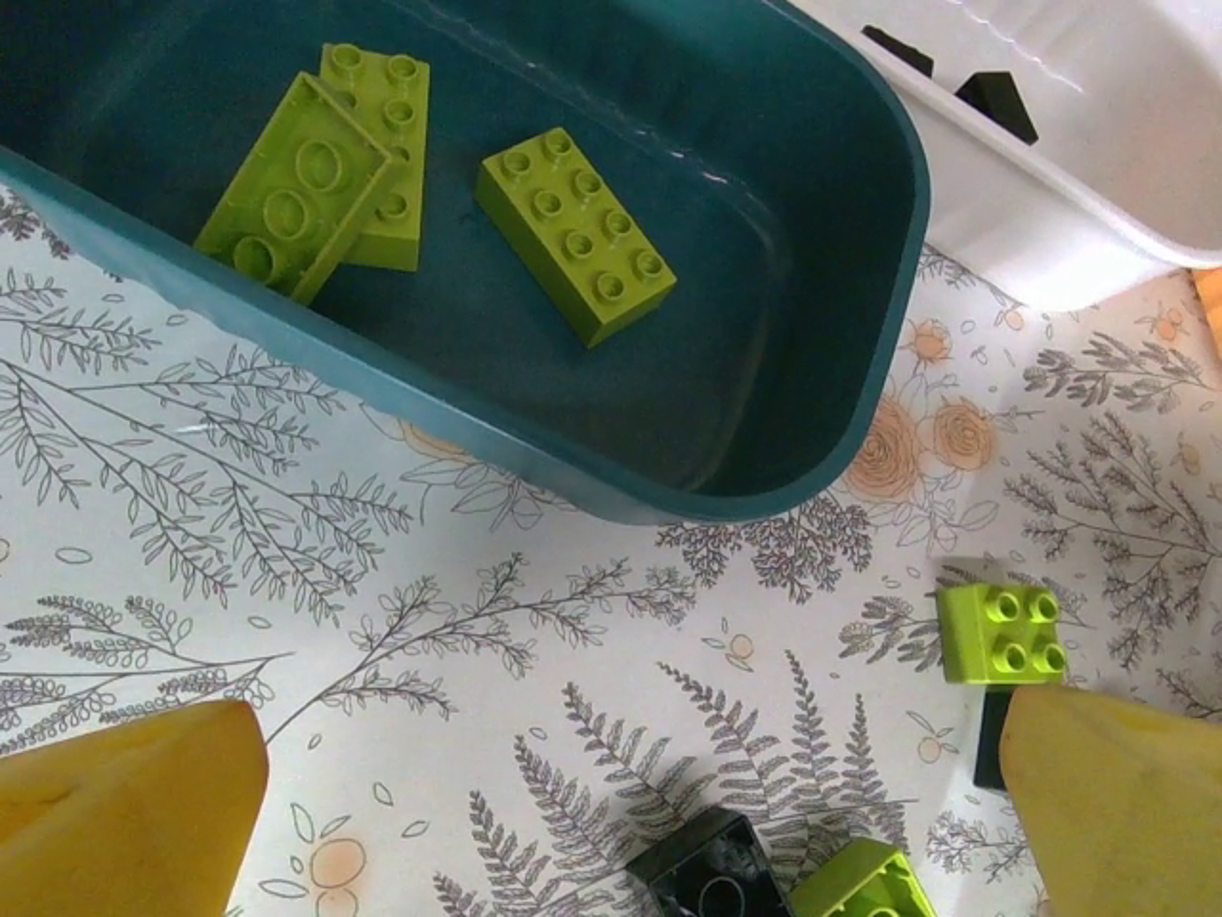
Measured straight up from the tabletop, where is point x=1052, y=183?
It's 6.4 cm up.
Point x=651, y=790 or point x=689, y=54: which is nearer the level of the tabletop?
Point x=651, y=790 is lower.
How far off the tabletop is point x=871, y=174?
It's 5.2 cm up.
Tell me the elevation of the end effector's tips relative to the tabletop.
The tips are 12.1 cm up.
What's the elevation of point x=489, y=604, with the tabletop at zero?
It's 0.0 cm up.
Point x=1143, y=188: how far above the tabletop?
It's 2.1 cm up.
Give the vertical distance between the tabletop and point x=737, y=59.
Its height is 4.6 cm.
